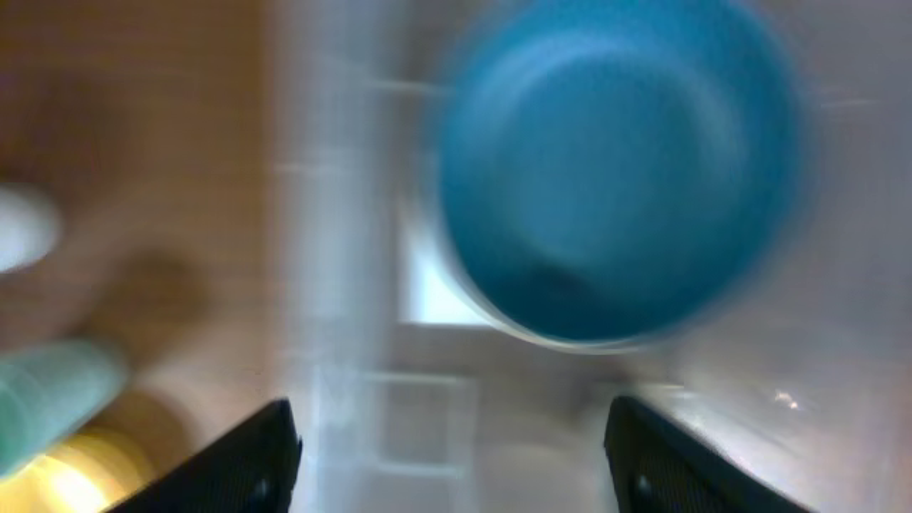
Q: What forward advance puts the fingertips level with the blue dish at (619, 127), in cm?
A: Still 23.1 centimeters.
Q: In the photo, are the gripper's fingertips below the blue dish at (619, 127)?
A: Yes.
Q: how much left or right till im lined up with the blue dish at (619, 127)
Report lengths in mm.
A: Probably 103 millimeters to the right.
